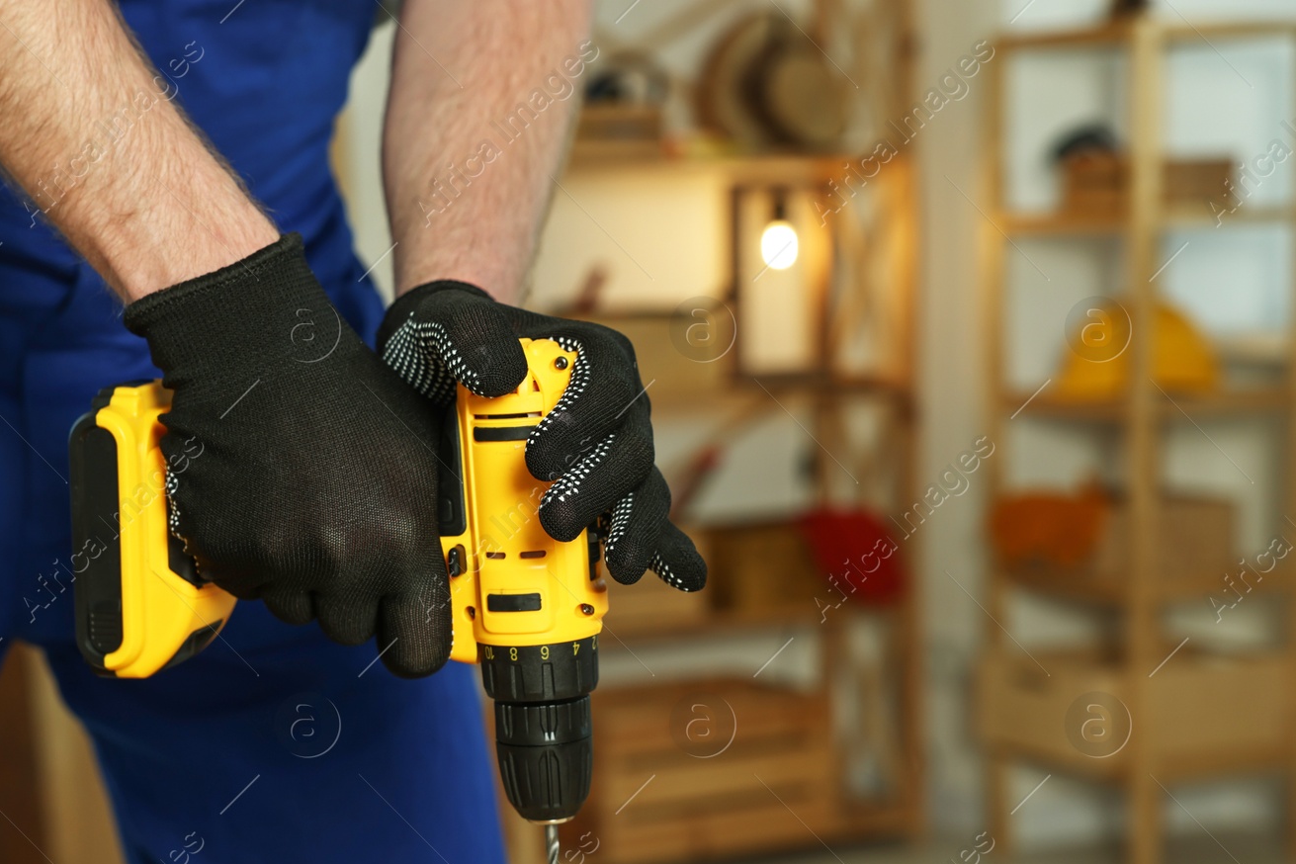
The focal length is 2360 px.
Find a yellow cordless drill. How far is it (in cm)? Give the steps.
Pixel: (483, 563)
Opposite edges: (75, 497), (597, 640)
Size in pixels = √((597 - 75)² + (640 - 497)²) = 541 px
Physical size ≈ 21.8 cm
Distance from the camera = focal length · physical size / size in pixels = 2360 · 21.8 / 541 = 95.1 cm
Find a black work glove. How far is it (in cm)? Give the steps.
Pixel: (300, 459)
Opposite edges: (202, 276), (417, 674)
Size in pixels = √((417 - 202)² + (674 - 276)²) = 452 px
Physical size ≈ 18.2 cm
Distance from the camera = focal length · physical size / size in pixels = 2360 · 18.2 / 452 = 95.0 cm
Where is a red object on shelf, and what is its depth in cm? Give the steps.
Pixel: (855, 553)
Opposite edges: (806, 513), (900, 595)
Size in pixels = √((900 - 806)² + (595 - 513)²) = 125 px
Physical size ≈ 14.5 cm
Distance from the camera = focal length · physical size / size in pixels = 2360 · 14.5 / 125 = 273.8 cm
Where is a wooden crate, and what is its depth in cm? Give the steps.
Pixel: (705, 774)
Opposite edges: (568, 824), (834, 754)
Size in pixels = √((834 - 568)² + (824 - 754)²) = 275 px
Physical size ≈ 31.9 cm
Distance from the camera = focal length · physical size / size in pixels = 2360 · 31.9 / 275 = 273.8 cm
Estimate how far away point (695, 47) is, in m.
2.887
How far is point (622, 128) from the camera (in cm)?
260.2
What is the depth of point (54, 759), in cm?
209.2
